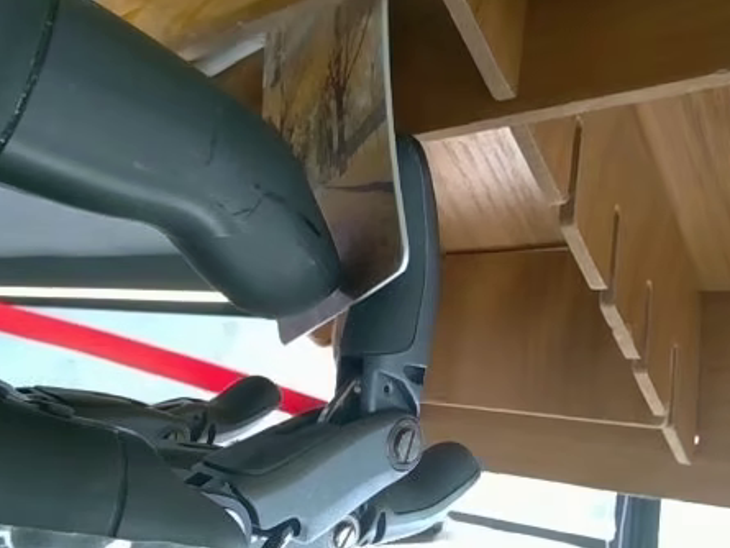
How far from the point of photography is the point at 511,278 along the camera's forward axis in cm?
26.0

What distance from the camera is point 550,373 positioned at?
0.241 m

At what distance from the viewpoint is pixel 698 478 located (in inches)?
8.91

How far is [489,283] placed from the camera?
264 millimetres

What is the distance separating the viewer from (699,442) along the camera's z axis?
230 millimetres

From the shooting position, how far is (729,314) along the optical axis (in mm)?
238

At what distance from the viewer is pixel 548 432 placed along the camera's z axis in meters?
0.255

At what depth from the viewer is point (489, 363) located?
0.254 meters

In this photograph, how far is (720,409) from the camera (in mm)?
230
